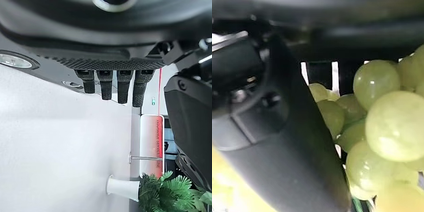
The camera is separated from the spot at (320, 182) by 7 cm.
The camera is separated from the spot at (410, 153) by 7 cm.
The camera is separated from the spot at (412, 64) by 8 cm.
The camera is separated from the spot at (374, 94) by 9 cm.
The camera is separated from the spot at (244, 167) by 6 cm.
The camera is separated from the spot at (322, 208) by 8 cm.
